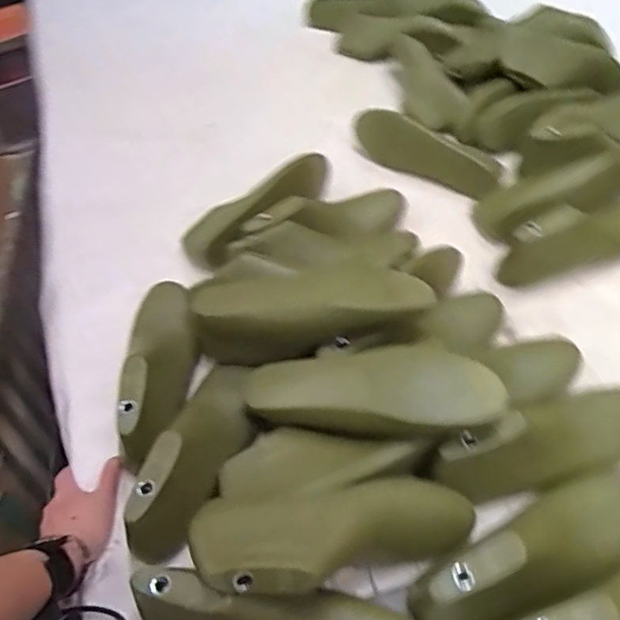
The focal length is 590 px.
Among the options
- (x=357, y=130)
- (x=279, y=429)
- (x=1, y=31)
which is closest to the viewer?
(x=279, y=429)

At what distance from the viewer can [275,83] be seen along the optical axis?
1.086 meters

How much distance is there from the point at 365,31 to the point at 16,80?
124.6 cm

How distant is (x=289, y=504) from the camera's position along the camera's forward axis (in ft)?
1.687

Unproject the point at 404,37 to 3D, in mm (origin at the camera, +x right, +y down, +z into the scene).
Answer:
(189, -543, 1176)

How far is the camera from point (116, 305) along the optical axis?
79.3 cm

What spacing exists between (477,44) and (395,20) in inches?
7.32

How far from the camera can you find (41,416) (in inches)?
35.30

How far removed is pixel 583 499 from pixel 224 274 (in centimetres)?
44.3

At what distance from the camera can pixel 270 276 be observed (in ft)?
2.125

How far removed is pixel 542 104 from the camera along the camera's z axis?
93.0 centimetres

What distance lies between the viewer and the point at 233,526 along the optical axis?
47.7 centimetres

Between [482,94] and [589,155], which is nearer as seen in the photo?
[589,155]

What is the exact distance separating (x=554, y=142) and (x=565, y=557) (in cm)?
60.5

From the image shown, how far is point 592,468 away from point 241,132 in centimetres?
82.4

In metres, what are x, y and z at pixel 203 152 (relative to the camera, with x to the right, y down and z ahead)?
(-0.201, -0.298, 1.114)

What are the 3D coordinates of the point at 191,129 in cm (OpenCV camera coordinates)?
(-22.2, -33.9, 110.6)

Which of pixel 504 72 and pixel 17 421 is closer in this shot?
pixel 17 421

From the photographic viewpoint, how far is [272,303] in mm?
621

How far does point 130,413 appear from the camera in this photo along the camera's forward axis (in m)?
0.583

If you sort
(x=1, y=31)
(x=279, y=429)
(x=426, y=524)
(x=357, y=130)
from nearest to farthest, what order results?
1. (x=426, y=524)
2. (x=279, y=429)
3. (x=357, y=130)
4. (x=1, y=31)

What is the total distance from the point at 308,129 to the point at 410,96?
0.689 ft

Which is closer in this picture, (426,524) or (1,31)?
(426,524)
